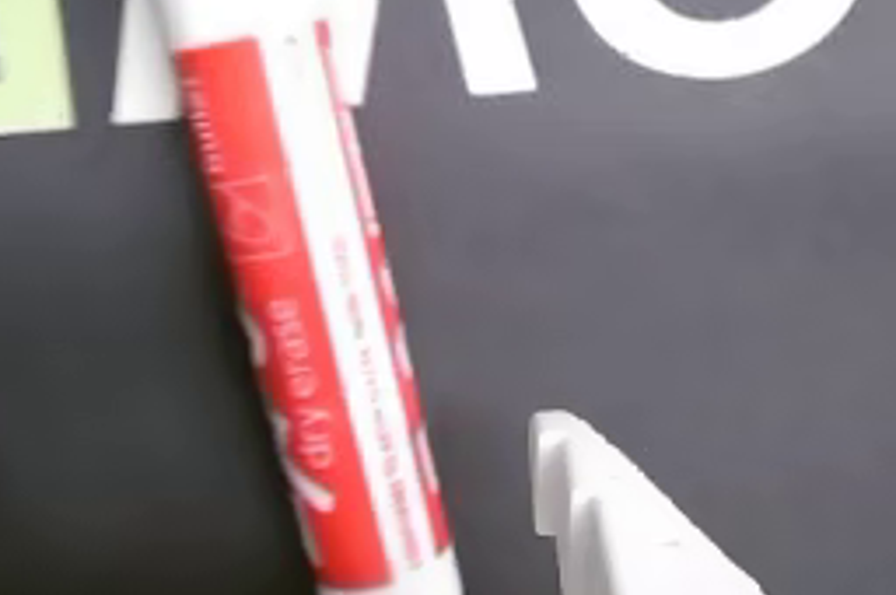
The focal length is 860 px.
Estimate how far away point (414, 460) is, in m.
0.107
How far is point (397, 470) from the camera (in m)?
0.106
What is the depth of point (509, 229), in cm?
11.5
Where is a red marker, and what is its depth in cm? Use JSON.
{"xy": [313, 330], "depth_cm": 10.2}
